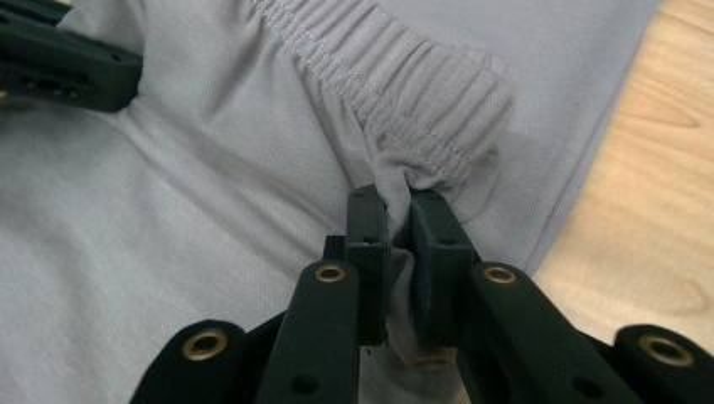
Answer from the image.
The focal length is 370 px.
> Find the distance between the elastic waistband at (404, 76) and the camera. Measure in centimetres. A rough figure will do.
About 11 centimetres.
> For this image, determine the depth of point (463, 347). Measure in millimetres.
Depth: 74 millimetres.
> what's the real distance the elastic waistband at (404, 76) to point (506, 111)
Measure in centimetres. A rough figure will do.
It's about 3 centimetres.
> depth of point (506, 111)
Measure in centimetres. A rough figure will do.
The depth is 11 centimetres.
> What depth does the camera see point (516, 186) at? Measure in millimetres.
Maybe 102 millimetres.
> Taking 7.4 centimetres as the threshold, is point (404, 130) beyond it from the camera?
Yes
